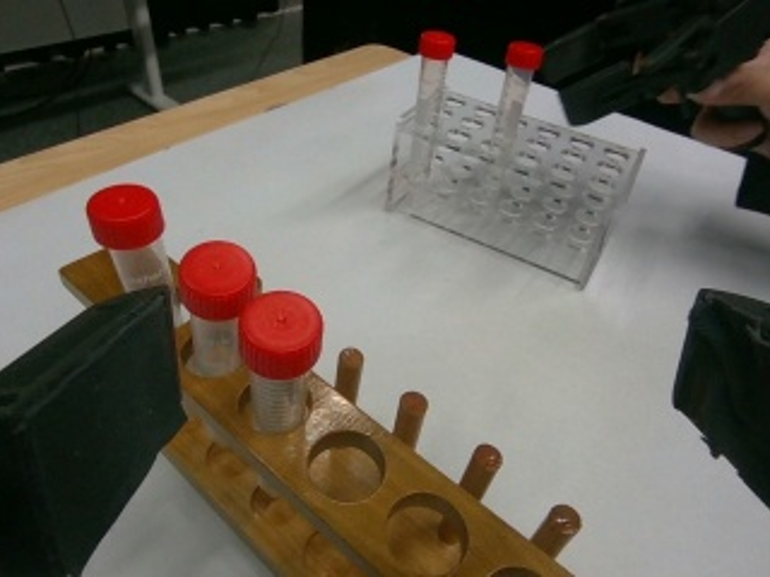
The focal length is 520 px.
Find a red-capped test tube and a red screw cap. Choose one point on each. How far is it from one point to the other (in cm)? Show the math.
Red-capped test tube: at (280, 318), depth ≈ 13.0 cm
Red screw cap: at (217, 265), depth ≈ 14.3 cm
Offset in the image plane ≈ 2.4 cm
Depth offset = 14.3 − 13.0 = 1.3 cm
Straight-line distance = √(offset in the image plane² + depth offset²) = √(2.4² + 1.3²) = 2.7 cm
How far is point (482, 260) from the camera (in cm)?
36.6
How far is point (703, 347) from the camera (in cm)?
7.9
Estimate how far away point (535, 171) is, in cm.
32.9
